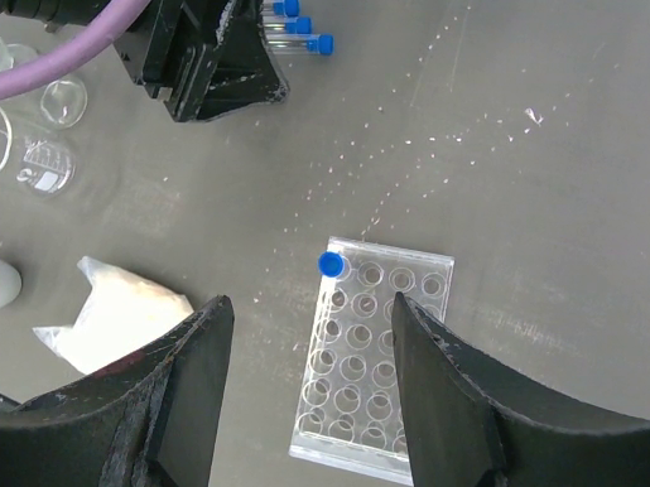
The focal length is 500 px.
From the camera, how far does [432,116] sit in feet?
1.09

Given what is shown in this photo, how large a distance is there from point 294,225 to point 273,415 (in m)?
0.13

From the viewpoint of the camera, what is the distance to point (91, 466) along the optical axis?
0.06m

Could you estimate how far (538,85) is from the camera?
32.3 cm

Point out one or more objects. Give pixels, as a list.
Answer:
- clear rack (378,360)

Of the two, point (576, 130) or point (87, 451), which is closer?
point (87, 451)

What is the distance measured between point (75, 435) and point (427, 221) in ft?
0.96

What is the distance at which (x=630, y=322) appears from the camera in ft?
0.99

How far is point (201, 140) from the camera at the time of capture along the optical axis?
14.09 inches

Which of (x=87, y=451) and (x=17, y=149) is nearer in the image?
(x=87, y=451)

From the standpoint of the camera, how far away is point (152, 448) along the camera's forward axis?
0.08m

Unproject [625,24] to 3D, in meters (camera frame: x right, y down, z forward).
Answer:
(0.196, -0.143, 0.318)

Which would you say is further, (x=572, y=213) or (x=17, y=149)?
(x=17, y=149)

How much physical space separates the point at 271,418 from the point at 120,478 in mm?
280

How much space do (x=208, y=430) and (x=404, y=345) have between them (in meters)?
0.05

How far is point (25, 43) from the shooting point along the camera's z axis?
1.279ft

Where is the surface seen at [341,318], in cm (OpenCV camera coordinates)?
(1.1, 5.0, 32.9)

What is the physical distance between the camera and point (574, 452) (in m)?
0.05
